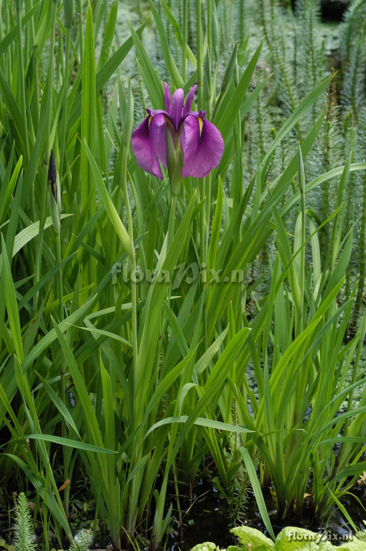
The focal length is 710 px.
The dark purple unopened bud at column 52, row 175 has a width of 10 mm.
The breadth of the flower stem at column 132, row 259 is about 8 mm.
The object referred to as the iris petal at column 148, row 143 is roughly 81 mm long.
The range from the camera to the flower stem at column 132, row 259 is 898 mm.
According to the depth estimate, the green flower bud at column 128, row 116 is 858 mm from the camera.
